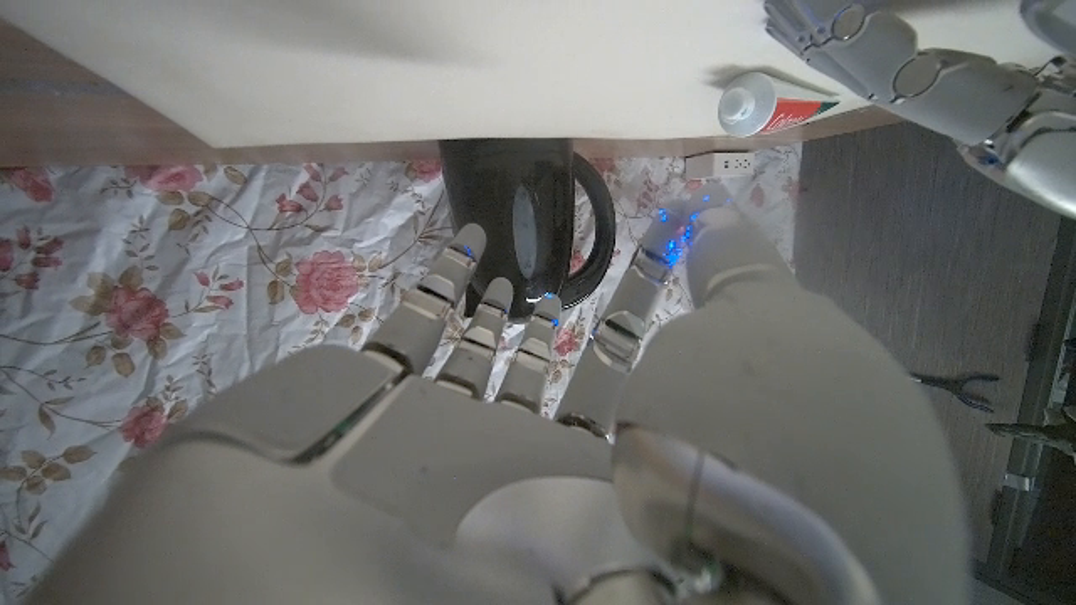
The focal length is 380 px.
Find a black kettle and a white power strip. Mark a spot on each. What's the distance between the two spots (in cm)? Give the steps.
Black kettle: at (510, 175), depth ≈ 39.6 cm
White power strip: at (712, 165), depth ≈ 78.0 cm
Offset across the image ≈ 41.3 cm
Depth offset = 78.0 − 39.6 = 38.4 cm
Distance = √(offset across the image² + depth offset²) = √(41.3² + 38.4²) = 56.4 cm
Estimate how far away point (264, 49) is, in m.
0.158
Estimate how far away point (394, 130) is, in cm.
29.3
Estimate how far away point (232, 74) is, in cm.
17.8
